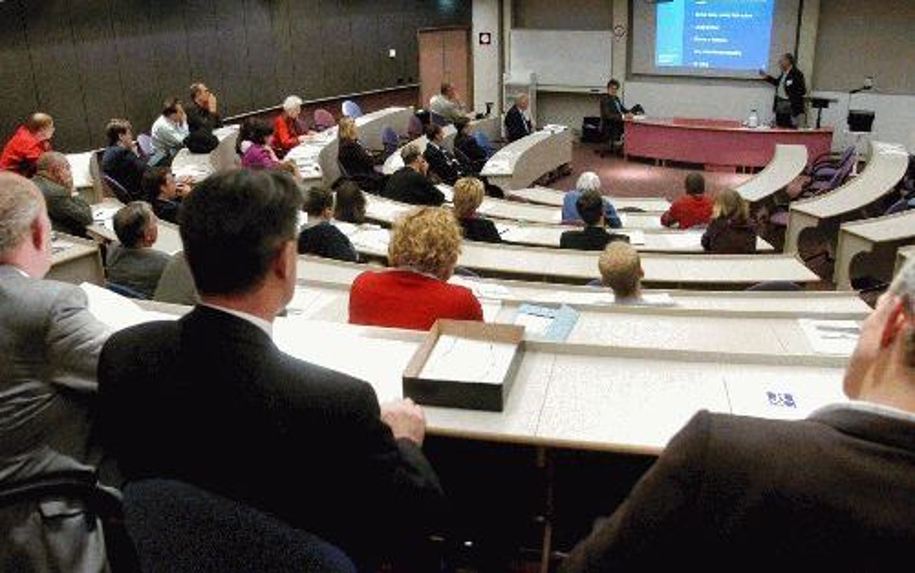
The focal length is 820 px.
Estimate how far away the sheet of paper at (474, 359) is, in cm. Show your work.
Edge pixels: (428, 355), (511, 364)
Actual size: about 23.5 cm
Size in pixels = sqrt((511 - 428)^2 + (364 - 355)^2) = 83 px
Depth = focal length * actual size / size in pixels = 820 * 23.5 / 83 = 232.2 cm
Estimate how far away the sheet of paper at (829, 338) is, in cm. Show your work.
Edge pixels: (798, 324), (861, 326)
Actual size: about 24.1 cm
Size in pixels = sqrt((861 - 798)^2 + (326 - 324)^2) = 63 px
Depth = focal length * actual size / size in pixels = 820 * 24.1 / 63 = 313.7 cm
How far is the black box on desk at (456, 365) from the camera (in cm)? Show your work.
Edge pixels: (405, 367), (518, 367)
Actual size: about 31.4 cm
Size in pixels = 518 - 405 = 113 px
Depth = focal length * actual size / size in pixels = 820 * 31.4 / 113 = 227.9 cm
